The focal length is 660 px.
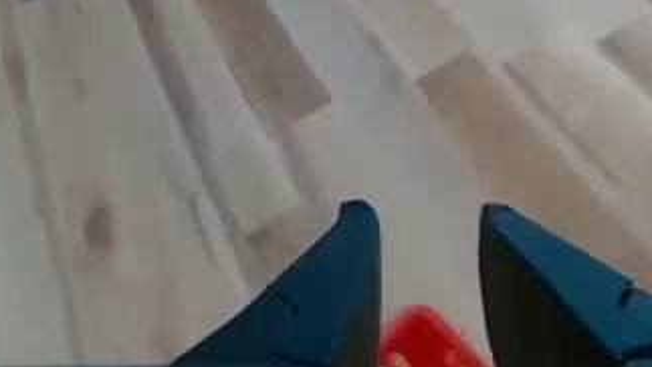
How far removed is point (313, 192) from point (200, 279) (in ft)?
0.240

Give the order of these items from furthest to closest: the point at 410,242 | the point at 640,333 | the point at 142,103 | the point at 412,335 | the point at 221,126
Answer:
the point at 142,103 → the point at 221,126 → the point at 410,242 → the point at 412,335 → the point at 640,333

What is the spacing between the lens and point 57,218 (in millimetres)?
402

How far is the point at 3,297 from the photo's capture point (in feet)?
1.264

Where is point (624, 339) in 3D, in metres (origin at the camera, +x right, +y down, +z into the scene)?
(0.029, 0.015, 0.062)

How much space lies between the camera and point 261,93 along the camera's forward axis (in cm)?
40.1

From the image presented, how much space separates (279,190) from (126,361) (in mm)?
113

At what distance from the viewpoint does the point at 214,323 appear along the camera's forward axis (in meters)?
0.333

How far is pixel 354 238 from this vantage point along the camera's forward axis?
90 mm

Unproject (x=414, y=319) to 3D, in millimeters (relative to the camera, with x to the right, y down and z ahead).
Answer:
(33, 49, 240)

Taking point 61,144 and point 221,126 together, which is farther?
point 61,144

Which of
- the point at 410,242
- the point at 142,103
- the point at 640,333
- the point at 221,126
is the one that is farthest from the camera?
the point at 142,103

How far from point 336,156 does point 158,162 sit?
0.371 ft

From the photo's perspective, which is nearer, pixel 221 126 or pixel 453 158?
pixel 453 158

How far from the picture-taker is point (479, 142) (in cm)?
33.5

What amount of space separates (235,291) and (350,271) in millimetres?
267

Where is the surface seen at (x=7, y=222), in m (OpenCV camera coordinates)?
(-0.192, 0.023, 0.413)

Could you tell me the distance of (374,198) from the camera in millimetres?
339

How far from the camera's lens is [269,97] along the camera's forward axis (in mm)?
397

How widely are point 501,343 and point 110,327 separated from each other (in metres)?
0.297

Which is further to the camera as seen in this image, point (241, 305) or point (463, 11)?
point (463, 11)

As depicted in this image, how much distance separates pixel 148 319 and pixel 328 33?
197 millimetres

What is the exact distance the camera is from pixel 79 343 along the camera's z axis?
35.3cm
